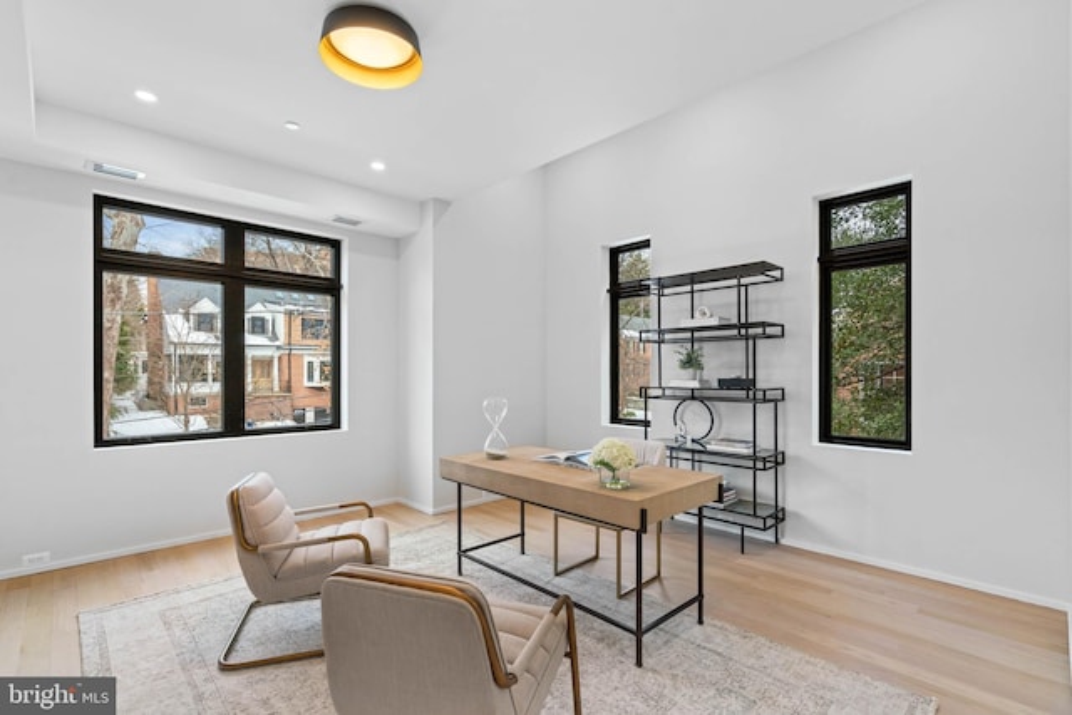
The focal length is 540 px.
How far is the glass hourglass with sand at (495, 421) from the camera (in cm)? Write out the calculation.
Opposite edges: (495, 397), (495, 459)
Real size ≈ 38.6 cm
Size in pixels = 459 - 397 = 62 px
Depth = focal length * real size / size in pixels = 540 * 38.6 / 62 = 336.2 cm
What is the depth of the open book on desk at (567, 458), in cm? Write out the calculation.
Opposite edges: (536, 458), (590, 458)
Real size ≈ 32.2 cm
Size in pixels = 590 - 536 = 54 px
Depth = focal length * real size / size in pixels = 540 * 32.2 / 54 = 322.0 cm
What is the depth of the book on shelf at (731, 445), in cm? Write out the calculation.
Opposite edges: (704, 443), (753, 448)
Real size ≈ 38.2 cm
Size in pixels = sqrt((753 - 704)^2 + (448 - 443)^2) = 49 px
Depth = focal length * real size / size in pixels = 540 * 38.2 / 49 = 421.0 cm
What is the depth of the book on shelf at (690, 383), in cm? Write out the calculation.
Opposite edges: (668, 383), (712, 383)
Real size ≈ 35.0 cm
Size in pixels = 712 - 668 = 44 px
Depth = focal length * real size / size in pixels = 540 * 35.0 / 44 = 429.5 cm
